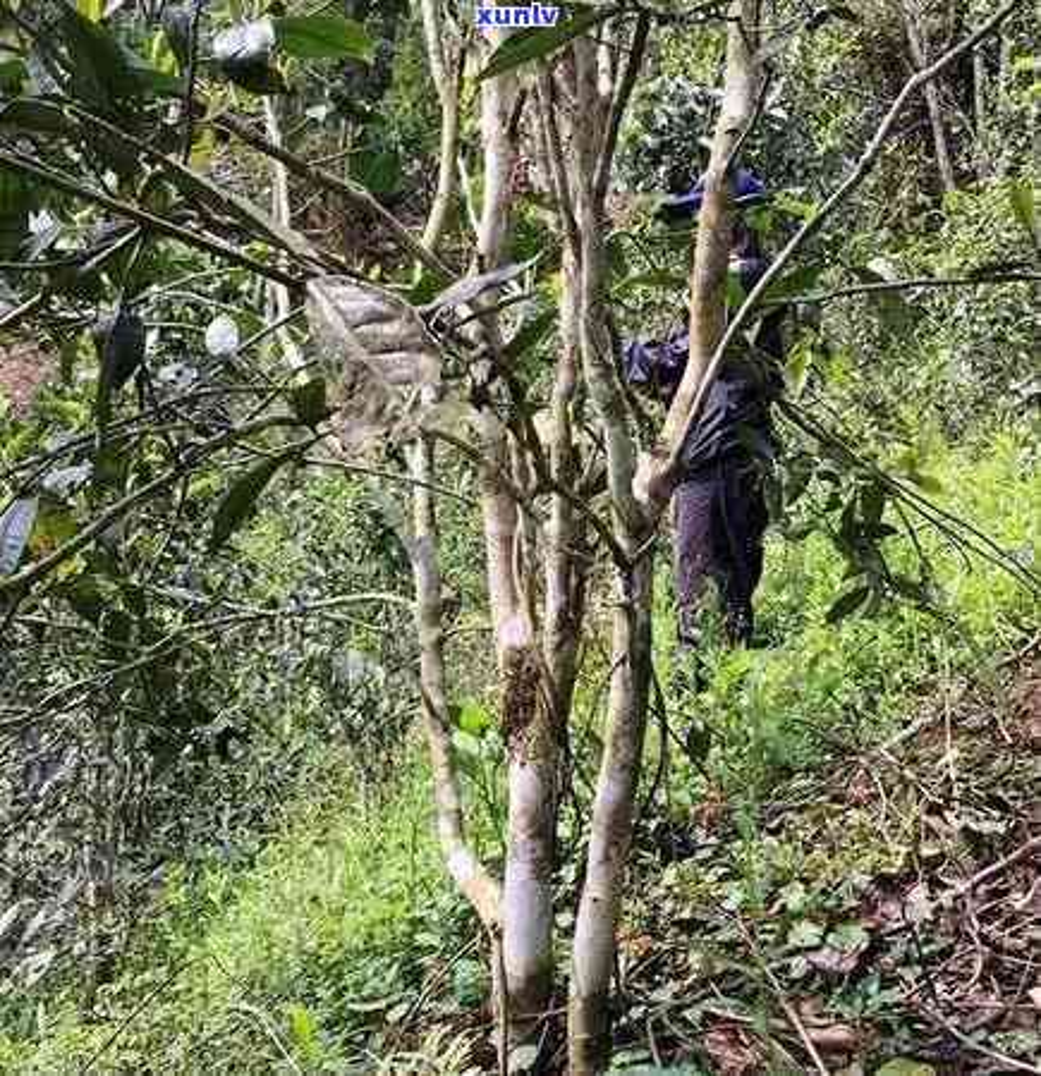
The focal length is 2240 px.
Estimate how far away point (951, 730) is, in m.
6.37
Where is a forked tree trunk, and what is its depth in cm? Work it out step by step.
Location: (630, 601)
Opposite edges: (587, 41), (601, 1067)
Size in pixels = sqrt((601 - 587)^2 + (1067 - 41)^2) = 1026 px
Actual size ≈ 209.0 cm
Depth = focal length * actual size / size in pixels = 2240 * 209.0 / 1026 = 456.3 cm
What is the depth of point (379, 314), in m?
3.47
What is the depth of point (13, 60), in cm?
385.0
